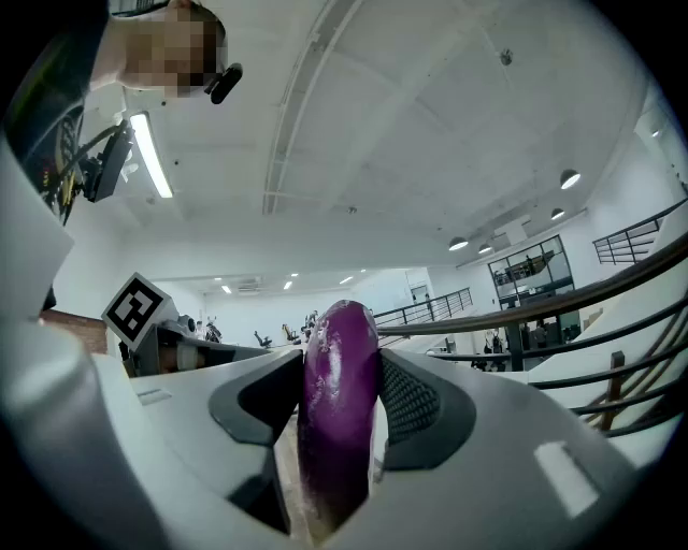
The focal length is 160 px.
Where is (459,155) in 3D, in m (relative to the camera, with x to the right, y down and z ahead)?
(2.513, -2.521, 2.596)

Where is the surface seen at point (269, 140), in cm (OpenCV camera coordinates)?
(-105.4, -188.9, 182.5)

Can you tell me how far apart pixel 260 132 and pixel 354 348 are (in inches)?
110.41

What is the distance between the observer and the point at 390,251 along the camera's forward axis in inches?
175.73

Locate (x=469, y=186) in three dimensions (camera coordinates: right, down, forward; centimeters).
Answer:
(339.7, -230.6, 341.6)

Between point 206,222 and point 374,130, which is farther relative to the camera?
point 206,222

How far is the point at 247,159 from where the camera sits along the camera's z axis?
79.12 inches

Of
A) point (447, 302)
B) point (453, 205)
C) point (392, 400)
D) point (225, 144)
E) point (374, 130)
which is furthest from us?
point (447, 302)

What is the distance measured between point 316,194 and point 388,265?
8.599 feet

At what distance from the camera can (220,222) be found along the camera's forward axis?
2731mm

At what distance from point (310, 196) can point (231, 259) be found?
1967mm

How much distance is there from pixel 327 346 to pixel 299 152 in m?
2.955

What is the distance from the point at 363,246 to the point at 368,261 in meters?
0.399

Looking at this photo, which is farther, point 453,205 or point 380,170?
point 453,205

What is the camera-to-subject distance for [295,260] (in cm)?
321.7

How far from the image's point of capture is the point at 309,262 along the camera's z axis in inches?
131.83

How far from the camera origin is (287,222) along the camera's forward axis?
3317 mm

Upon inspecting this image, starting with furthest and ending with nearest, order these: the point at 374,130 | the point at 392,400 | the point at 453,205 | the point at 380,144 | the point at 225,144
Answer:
1. the point at 453,205
2. the point at 380,144
3. the point at 374,130
4. the point at 225,144
5. the point at 392,400

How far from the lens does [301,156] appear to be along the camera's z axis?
227.5 cm

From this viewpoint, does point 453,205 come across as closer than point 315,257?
No

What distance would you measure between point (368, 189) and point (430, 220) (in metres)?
2.648

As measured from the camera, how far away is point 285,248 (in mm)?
3186

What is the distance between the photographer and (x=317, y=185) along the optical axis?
2.891 meters
